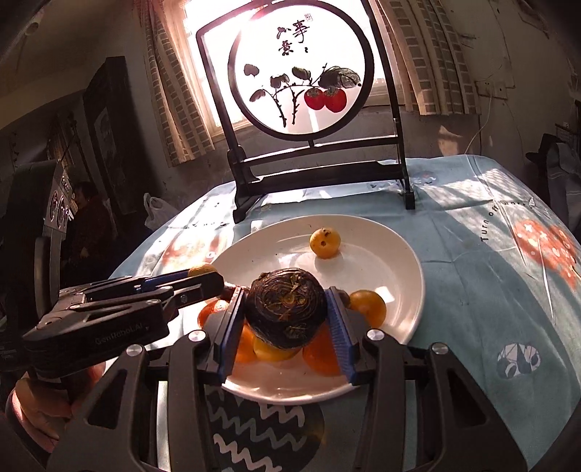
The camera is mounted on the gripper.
the yellow fruit at (325, 240) grasp width - 3.8 centimetres
camera proximity the red round fruit at (313, 96) vs the yellow fruit at (325, 240) - The yellow fruit
which farther the dark brown wrinkled fruit at (285, 300) vs the white oval plate at (376, 259) - The white oval plate
